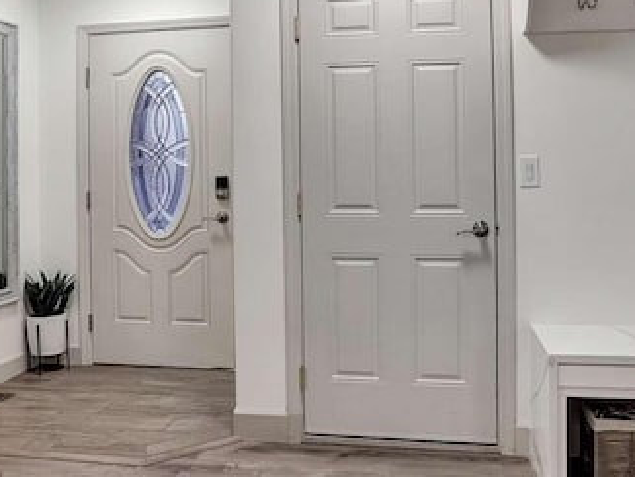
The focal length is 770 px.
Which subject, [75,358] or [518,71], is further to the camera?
[75,358]

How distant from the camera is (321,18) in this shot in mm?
3207

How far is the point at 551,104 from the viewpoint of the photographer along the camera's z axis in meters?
3.10

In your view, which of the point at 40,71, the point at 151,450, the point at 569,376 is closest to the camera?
the point at 569,376

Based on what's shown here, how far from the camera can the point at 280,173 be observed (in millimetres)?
3279

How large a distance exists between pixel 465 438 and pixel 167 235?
214 cm

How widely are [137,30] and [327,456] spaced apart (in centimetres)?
270

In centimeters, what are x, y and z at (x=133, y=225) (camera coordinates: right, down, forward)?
(-112, -8, 458)

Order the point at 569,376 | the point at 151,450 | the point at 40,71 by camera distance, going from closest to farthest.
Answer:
1. the point at 569,376
2. the point at 151,450
3. the point at 40,71

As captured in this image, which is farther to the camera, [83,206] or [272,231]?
[83,206]

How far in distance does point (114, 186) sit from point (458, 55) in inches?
92.8

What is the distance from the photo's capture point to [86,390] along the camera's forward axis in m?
4.14

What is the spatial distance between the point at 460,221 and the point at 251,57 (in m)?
1.12

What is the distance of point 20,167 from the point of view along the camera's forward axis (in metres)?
4.38

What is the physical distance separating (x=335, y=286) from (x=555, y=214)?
3.08 feet

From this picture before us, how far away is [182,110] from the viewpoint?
4505 mm

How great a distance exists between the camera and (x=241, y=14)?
3247mm

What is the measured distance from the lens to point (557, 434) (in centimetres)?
273

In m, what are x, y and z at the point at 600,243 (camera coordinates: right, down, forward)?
(1.11, 0.01, 3.14)

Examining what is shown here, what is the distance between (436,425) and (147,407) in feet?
4.72

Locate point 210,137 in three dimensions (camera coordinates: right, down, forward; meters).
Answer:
(-0.64, -0.60, 4.49)

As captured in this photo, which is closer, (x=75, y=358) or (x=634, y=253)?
(x=634, y=253)

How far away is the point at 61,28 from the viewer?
4514 mm
